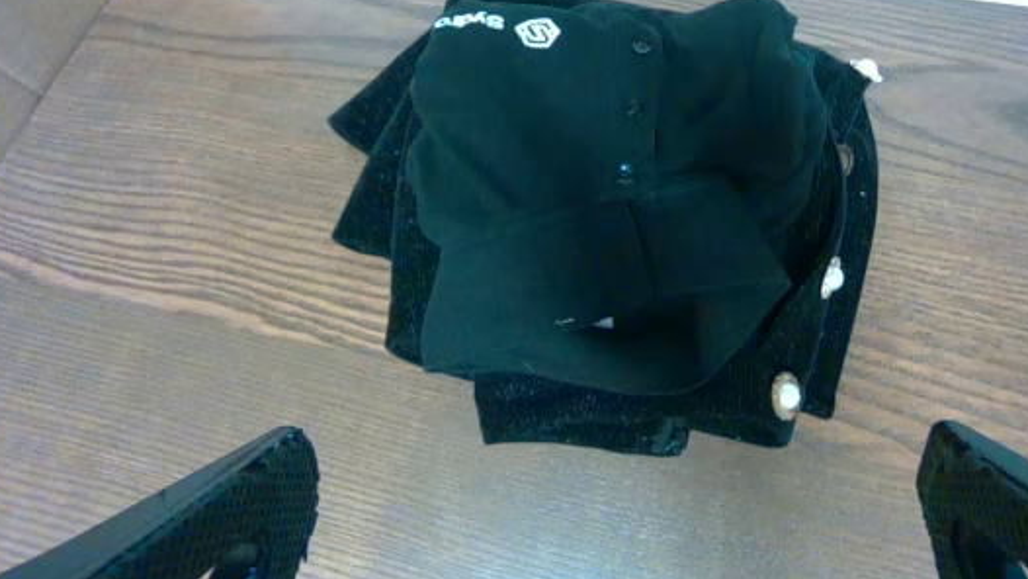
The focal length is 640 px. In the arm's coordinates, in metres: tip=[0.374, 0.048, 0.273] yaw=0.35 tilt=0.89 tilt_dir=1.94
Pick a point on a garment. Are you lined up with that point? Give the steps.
Garment: pixel (536, 407)
Spot straight below the gripper: (616, 508)
Error right in the picture ≈ -0.042 m
Error up in the picture ≈ 0.048 m
Picture right, in the arm's axes = (cos(yaw), sin(yaw)) = (cos(0.35), sin(0.35)) = (0.939, 0.343)
Picture up, in the arm's axes = (-sin(yaw), cos(yaw)) = (-0.343, 0.939)
Move = error right · picture right + error up · picture up = -0.042 · (0.939, 0.343) + 0.048 · (-0.343, 0.939) = (-0.056, 0.031) m
Target = tip + move = (0.374, 0.048) + (-0.056, 0.031) = (0.318, 0.079) m
Length of the move = √((-0.056)² + 0.031²) = 0.064 m
Lined up (within 0.02 m)? 0.064 ≥ 0.02, so no
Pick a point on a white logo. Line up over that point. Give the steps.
White logo: pixel (536, 32)
Spot straight below the gripper: (616, 508)
Error right in the picture ≈ -0.043 m
Error up in the picture ≈ 0.239 m
Picture right, in the arm's axes = (cos(yaw), sin(yaw)) = (cos(0.35), sin(0.35)) = (0.939, 0.343)
Picture up, in the arm's axes = (-sin(yaw), cos(yaw)) = (-0.343, 0.939)
Move = error right · picture right + error up · picture up = -0.043 · (0.939, 0.343) + 0.239 · (-0.343, 0.939) = (-0.122, 0.210) m
Target = tip + move = (0.374, 0.048) + (-0.122, 0.210) = (0.252, 0.258) m
Length of the move = √((-0.122)² + 0.210²) = 0.243 m
Lined up already (within 0.02 m)? 0.243 ≥ 0.02, so no
